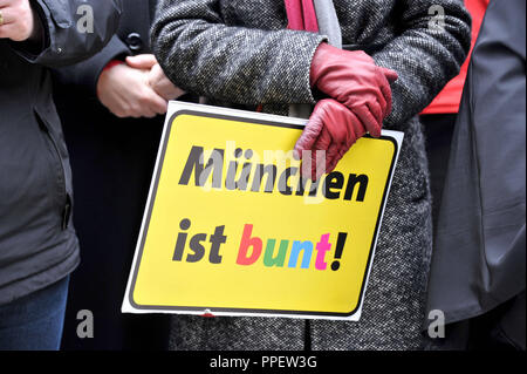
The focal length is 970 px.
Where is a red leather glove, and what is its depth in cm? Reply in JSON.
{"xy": [354, 83], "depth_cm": 152.9}
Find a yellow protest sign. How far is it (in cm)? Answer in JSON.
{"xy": [257, 219], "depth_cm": 160.1}
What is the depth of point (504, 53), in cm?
137.5
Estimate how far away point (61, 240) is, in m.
1.758
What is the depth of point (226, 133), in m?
1.562
